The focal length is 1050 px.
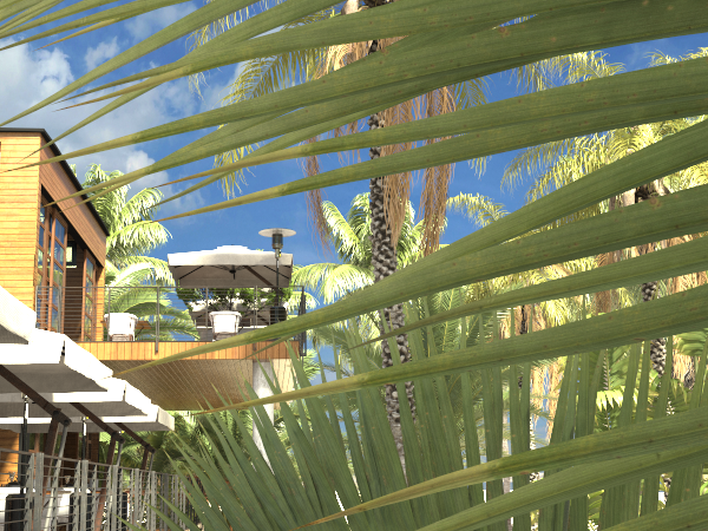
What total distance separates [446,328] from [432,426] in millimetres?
16412

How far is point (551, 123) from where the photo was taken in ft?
0.86

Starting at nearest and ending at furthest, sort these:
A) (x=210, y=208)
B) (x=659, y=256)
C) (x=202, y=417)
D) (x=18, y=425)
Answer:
(x=659, y=256) < (x=210, y=208) < (x=18, y=425) < (x=202, y=417)

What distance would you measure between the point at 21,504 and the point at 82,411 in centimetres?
215

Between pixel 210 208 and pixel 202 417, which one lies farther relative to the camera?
pixel 202 417

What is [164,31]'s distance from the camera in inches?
18.8

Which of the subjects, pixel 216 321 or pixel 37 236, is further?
pixel 216 321

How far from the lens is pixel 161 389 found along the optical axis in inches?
931

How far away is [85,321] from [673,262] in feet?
80.4

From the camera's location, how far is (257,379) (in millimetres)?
18794

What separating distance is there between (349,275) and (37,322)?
27.0 meters

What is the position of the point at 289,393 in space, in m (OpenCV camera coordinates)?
(-0.01, 0.03, 0.21)

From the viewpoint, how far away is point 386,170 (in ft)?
0.84

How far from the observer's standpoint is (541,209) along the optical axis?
30 cm

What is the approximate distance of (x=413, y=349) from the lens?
1.20m

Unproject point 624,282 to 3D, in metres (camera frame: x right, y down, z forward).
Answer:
(0.06, 0.00, 0.22)

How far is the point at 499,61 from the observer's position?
29 cm

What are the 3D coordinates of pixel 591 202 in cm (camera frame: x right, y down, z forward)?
(7, -2, 30)

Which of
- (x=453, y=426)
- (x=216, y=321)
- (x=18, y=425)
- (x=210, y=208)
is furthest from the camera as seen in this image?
(x=216, y=321)

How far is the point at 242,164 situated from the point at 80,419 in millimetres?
13989

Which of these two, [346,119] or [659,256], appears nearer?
[659,256]

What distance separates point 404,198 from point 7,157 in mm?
7904

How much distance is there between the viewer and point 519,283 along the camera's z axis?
62.1 feet
